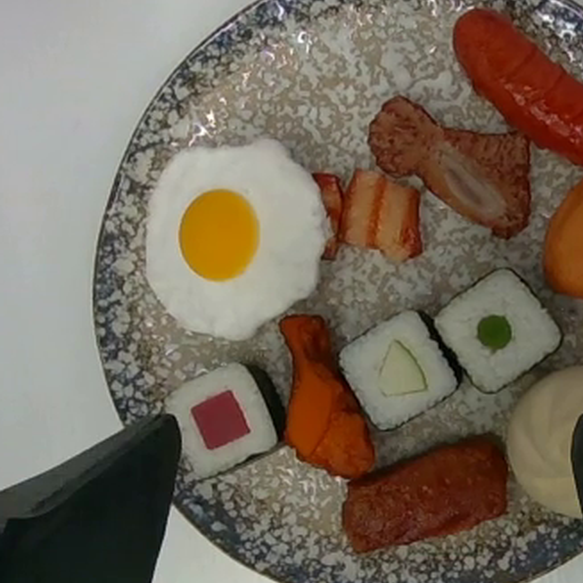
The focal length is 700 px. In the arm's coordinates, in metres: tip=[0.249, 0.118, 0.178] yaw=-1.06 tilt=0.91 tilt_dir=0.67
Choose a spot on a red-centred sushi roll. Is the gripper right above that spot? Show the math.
Red-centred sushi roll: at (225, 410)
Where the gripper would land: (444, 397)
Error right in the image ~ -0.092 m
Error up in the image ~ -0.005 m
Image right, in the arm's axes = (cos(yaw), sin(yaw)) = (cos(-1.06), sin(-1.06)) = (0.489, -0.872)
Image up, in the arm's axes = (-sin(yaw), cos(yaw)) = (0.872, 0.489)
Move = error right * image right + error up * image up = -0.092 * (0.489, -0.872) + (-0.005) * (0.872, 0.489) = (-0.049, 0.078) m
Target = tip + move = (0.249, 0.118) + (-0.049, 0.078) = (0.200, 0.196) m
Length of the move = sqrt((-0.049)**2 + 0.078**2) = 0.092 m
Lined up (within 0.02 m)? 0.092 >= 0.02, so no
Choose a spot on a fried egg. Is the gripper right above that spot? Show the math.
Fried egg: at (238, 229)
Where the gripper would land: (444, 397)
Error right in the image ~ -0.087 m
Error up in the image ~ 0.072 m
Image right, in the arm's axes = (cos(yaw), sin(yaw)) = (cos(-1.06), sin(-1.06)) = (0.489, -0.872)
Image up, in the arm's axes = (-sin(yaw), cos(yaw)) = (0.872, 0.489)
Move = error right * image right + error up * image up = -0.087 * (0.489, -0.872) + 0.072 * (0.872, 0.489) = (0.020, 0.111) m
Target = tip + move = (0.249, 0.118) + (0.020, 0.111) = (0.269, 0.229) m
Length of the move = sqrt(0.020**2 + 0.111**2) = 0.113 m
Lined up (within 0.02 m)? 0.113 >= 0.02, so no
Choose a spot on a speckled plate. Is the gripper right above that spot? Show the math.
Speckled plate: at (300, 68)
Where the gripper would land: (444, 397)
Error right in the image ~ -0.066 m
Error up in the image ~ 0.147 m
Image right, in the arm's axes = (cos(yaw), sin(yaw)) = (cos(-1.06), sin(-1.06)) = (0.489, -0.872)
Image up, in the arm's axes = (-sin(yaw), cos(yaw)) = (0.872, 0.489)
Move = error right * image right + error up * image up = -0.066 * (0.489, -0.872) + 0.147 * (0.872, 0.489) = (0.096, 0.129) m
Target = tip + move = (0.249, 0.118) + (0.096, 0.129) = (0.345, 0.247) m
Length of the move = sqrt(0.096**2 + 0.129**2) = 0.161 m
Lined up (within 0.02 m)? 0.161 >= 0.02, so no
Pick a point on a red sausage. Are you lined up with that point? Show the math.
Red sausage: at (558, 111)
Where the gripper would land: (444, 397)
Error right in the image ~ 0.046 m
Error up in the image ~ 0.112 m
Image right, in the arm's axes = (cos(yaw), sin(yaw)) = (cos(-1.06), sin(-1.06)) = (0.489, -0.872)
Image up, in the arm's axes = (-sin(yaw), cos(yaw)) = (0.872, 0.489)
Move = error right * image right + error up * image up = 0.046 * (0.489, -0.872) + 0.112 * (0.872, 0.489) = (0.120, 0.015) m
Target = tip + move = (0.249, 0.118) + (0.120, 0.015) = (0.369, 0.133) m
Length of the move = sqrt(0.120**2 + 0.015**2) = 0.121 m
Lined up (within 0.02 m)? 0.121 >= 0.02, so no
